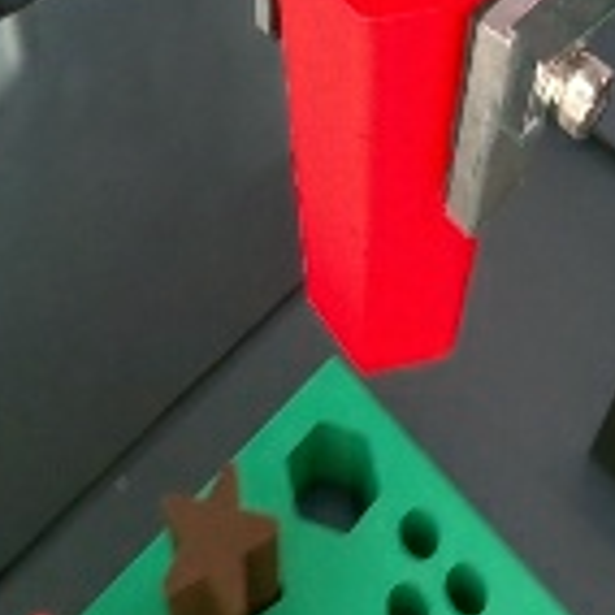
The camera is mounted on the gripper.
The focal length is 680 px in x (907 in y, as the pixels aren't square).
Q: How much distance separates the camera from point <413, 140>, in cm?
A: 12.8 cm
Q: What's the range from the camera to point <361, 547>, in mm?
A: 362 mm
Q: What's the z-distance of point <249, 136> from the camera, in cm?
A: 47.9 cm
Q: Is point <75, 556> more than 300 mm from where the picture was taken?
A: Yes
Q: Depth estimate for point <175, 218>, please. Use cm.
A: 45.0 cm
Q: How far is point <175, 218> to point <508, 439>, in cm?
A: 24.7 cm
